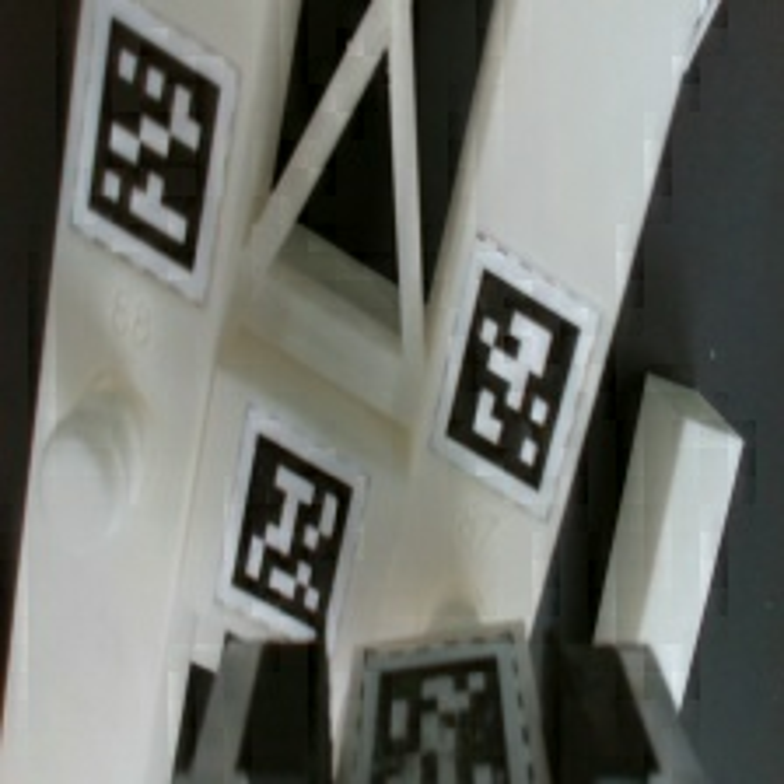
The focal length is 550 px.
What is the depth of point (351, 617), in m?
0.116
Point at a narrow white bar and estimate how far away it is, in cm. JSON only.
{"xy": [684, 456], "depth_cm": 18.2}
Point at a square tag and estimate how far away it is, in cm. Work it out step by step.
Position in the image: (159, 106)
Endpoints: (82, 141), (224, 157)
Size in the image = √((224 − 82)² + (157 − 141)²) = 143 px
Real size ≈ 2.6 cm
Depth = focal length × real size ÷ size in the image = 550 × 2.6 ÷ 143 = 10.0 cm
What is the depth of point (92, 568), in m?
0.114
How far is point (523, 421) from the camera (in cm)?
10.9
